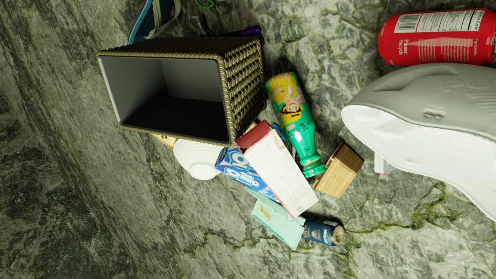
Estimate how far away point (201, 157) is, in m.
0.941
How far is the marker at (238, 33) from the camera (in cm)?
77.9
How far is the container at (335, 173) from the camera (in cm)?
74.0
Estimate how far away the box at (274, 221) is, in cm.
91.6
